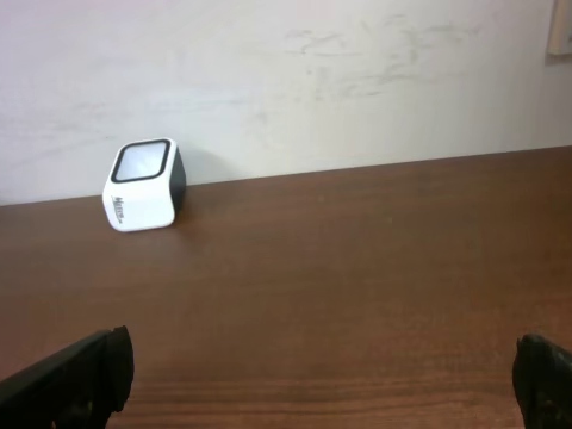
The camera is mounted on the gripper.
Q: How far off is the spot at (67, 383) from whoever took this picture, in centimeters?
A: About 7.6 cm.
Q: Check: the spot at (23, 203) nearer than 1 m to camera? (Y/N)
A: Y.
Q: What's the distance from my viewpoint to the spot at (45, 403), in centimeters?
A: About 7.1 cm.
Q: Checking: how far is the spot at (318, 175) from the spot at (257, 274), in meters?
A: About 0.252 m.
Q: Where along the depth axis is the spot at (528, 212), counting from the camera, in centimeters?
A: About 43.8 cm.
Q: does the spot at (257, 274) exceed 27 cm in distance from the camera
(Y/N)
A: Y.
